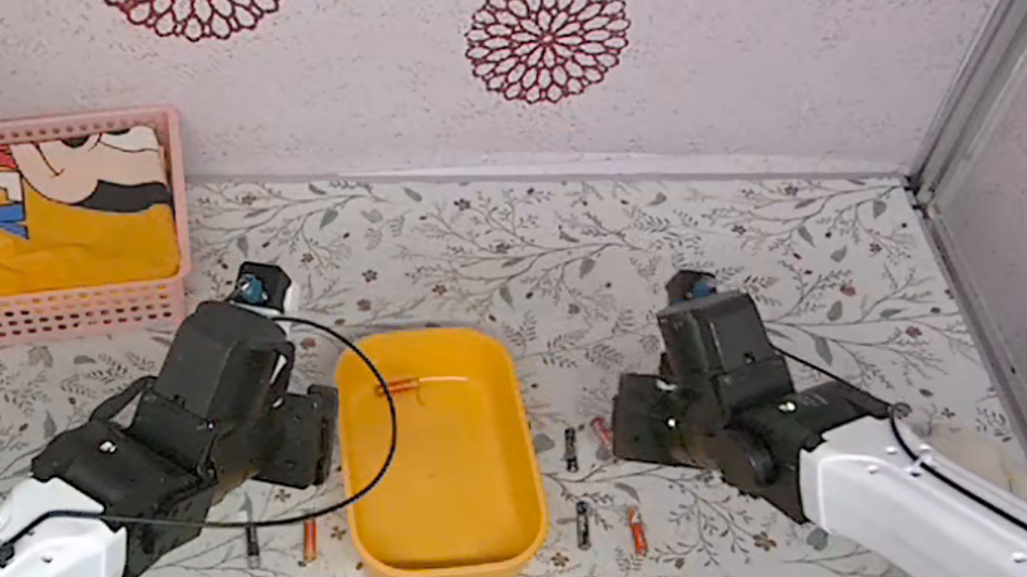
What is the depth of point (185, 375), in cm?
62.8
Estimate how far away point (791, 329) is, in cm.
111.7
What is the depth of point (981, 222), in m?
1.23
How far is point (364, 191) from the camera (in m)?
1.24
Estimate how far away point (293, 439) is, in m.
0.75
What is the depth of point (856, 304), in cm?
113.5
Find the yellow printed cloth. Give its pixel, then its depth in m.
(89, 201), 1.131 m
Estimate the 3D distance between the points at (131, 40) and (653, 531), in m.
0.70
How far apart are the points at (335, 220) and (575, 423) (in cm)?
35.1
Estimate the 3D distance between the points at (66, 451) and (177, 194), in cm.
56.0
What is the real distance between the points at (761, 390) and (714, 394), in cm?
3.2
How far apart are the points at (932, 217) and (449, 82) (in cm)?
59.2
